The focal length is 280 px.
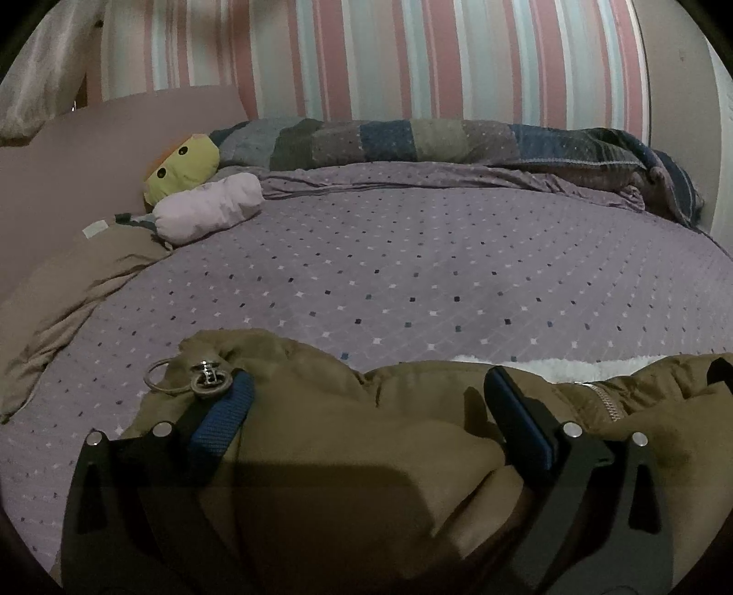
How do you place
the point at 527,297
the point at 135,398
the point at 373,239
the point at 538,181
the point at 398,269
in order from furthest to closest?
the point at 538,181
the point at 373,239
the point at 398,269
the point at 527,297
the point at 135,398

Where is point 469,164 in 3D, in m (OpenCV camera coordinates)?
(0.294, -0.373, 0.720)

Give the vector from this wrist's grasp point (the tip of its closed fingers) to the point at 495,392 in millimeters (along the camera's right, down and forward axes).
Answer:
(49, 3, -34)

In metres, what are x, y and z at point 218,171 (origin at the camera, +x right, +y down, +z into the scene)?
(-0.517, -0.421, 0.809)

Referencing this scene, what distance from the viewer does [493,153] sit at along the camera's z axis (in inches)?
27.68

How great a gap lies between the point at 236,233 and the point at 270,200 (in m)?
0.236

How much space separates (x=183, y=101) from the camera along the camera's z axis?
818mm

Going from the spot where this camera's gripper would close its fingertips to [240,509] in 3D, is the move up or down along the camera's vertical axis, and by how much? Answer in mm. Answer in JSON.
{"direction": "down", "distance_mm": 30}

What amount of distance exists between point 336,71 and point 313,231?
1.067 meters

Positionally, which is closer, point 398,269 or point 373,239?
point 398,269

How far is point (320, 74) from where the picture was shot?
1.045m

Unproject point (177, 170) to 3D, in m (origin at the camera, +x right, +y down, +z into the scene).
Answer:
(-0.602, -0.391, 0.676)

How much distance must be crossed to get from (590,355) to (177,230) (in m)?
0.740

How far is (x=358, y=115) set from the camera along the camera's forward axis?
114.6 cm

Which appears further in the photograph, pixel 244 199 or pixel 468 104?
pixel 468 104

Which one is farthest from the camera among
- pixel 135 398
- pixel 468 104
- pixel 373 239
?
pixel 468 104

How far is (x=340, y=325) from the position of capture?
0.294m

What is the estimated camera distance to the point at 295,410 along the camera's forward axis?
97mm

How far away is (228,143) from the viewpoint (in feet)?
2.750

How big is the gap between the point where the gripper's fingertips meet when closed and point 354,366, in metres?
0.119

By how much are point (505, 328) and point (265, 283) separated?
0.304m

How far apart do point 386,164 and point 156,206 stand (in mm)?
625

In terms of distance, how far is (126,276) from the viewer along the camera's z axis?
42.7cm

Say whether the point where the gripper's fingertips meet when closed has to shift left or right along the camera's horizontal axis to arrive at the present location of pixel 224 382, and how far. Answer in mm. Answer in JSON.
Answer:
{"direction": "left", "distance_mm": 52}

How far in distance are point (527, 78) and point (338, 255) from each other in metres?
1.268

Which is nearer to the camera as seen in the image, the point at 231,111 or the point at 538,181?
the point at 538,181

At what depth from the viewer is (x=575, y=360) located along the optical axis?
0.690 ft
